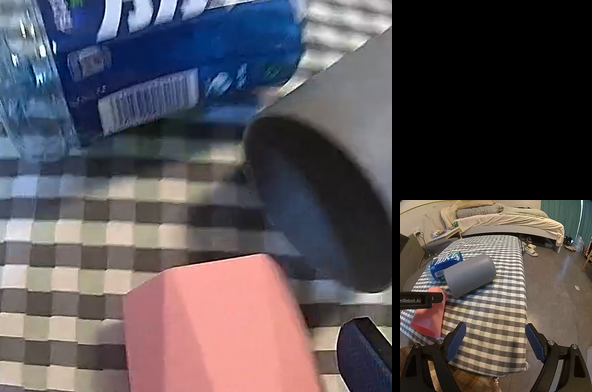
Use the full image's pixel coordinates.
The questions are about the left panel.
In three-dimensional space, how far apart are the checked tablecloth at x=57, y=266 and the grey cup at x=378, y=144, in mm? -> Roughly 119mm.
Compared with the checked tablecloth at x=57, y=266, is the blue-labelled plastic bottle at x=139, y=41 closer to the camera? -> Yes.
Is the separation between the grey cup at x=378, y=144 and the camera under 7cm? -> No.
